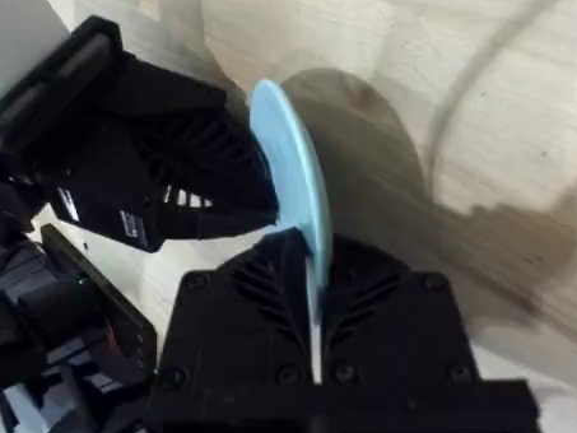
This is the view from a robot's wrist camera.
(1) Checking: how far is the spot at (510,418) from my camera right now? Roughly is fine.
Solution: 10 centimetres
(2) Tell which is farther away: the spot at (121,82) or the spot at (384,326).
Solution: the spot at (121,82)
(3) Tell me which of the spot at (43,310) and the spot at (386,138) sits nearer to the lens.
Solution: the spot at (386,138)
